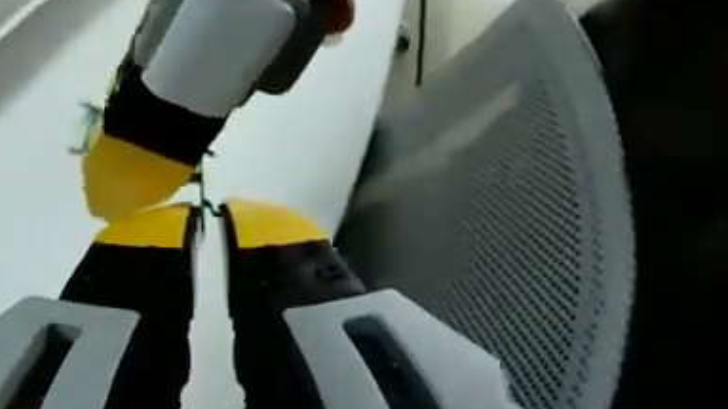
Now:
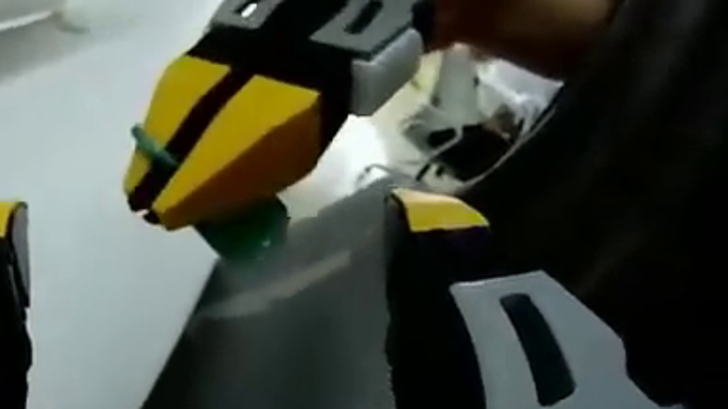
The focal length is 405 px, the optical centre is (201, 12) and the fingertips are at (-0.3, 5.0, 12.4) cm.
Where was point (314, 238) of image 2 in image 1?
[470, 73]
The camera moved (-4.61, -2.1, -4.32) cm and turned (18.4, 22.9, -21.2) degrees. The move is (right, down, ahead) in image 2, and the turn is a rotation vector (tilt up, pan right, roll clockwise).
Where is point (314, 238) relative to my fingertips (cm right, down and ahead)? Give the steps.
Match in image 1: (470, 73)
Lens distortion: too large to triangulate
Depth by eye ≈ 28.7 cm
Right of the camera ≈ 9.3 cm
Down from the camera ≈ 18.6 cm
Offset = (right, down, depth) - fingertips = (9.3, 18.6, 28.7) - (-0.3, 5.0, 12.4) = (9.6, 13.6, 16.3) cm
Between the fingers? no
